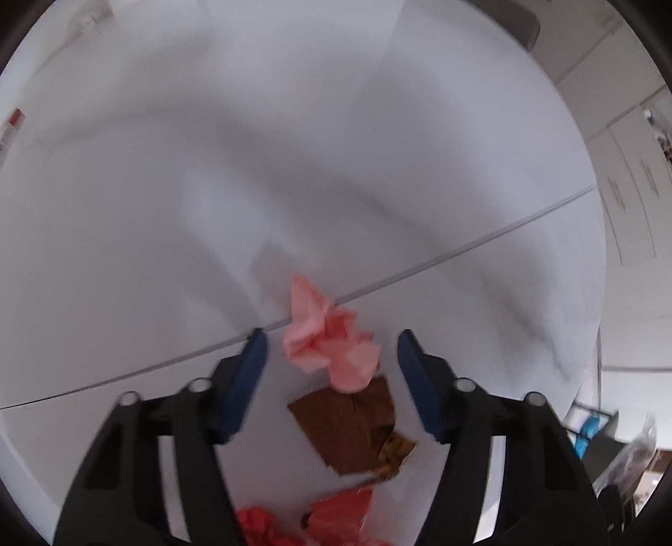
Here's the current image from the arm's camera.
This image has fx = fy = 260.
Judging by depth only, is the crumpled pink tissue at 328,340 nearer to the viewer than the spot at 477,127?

Yes

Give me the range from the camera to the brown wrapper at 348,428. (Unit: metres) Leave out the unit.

0.112

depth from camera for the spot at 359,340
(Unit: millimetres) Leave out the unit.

126

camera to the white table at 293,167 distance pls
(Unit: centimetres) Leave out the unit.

14.5

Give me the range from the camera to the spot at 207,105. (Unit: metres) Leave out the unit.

0.144

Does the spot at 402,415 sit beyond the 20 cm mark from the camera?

No

